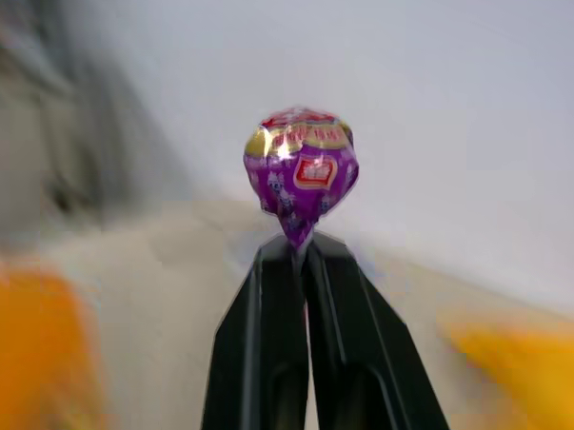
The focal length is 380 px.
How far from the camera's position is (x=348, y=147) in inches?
3.71

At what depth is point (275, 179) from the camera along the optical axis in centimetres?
8.7

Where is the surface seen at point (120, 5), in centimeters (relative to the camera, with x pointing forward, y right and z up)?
(80.7, -36.5, 46.1)

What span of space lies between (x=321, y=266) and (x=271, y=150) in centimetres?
3.1

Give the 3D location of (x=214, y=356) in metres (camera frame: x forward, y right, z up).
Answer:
(0.063, -0.012, -0.024)

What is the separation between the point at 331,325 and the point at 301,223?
0.097 ft

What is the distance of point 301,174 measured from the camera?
3.31 inches

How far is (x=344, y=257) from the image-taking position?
0.272 feet

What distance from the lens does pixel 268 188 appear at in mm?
89

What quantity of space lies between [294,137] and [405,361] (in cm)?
5.3

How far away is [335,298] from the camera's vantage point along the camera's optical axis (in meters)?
0.069

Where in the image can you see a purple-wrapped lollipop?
(302, 167)

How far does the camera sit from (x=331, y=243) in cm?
9.0

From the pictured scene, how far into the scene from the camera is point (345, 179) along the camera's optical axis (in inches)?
3.53

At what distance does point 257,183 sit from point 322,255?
0.082ft
